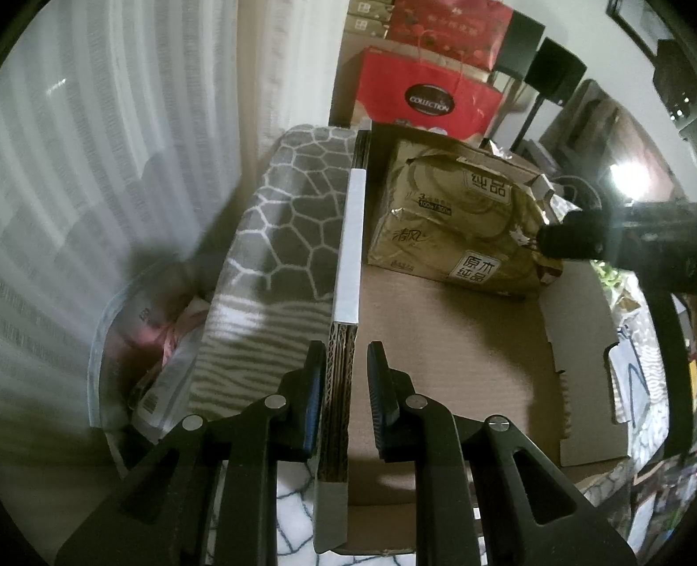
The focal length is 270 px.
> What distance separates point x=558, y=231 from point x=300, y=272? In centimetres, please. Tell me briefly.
The distance of point x=558, y=231 from point x=300, y=272 is about 15.1 centimetres.
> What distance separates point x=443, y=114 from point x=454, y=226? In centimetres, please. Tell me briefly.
The distance of point x=443, y=114 from point x=454, y=226 is about 58.5 centimetres.
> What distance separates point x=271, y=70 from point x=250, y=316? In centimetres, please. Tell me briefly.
The distance of point x=271, y=70 from point x=250, y=316 is about 27.3 centimetres.
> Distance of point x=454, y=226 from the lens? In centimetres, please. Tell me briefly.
In this image, the depth of point x=454, y=226 is roughly 15.9 centimetres.
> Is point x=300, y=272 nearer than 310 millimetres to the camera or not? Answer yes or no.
yes
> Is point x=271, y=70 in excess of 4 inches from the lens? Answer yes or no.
yes
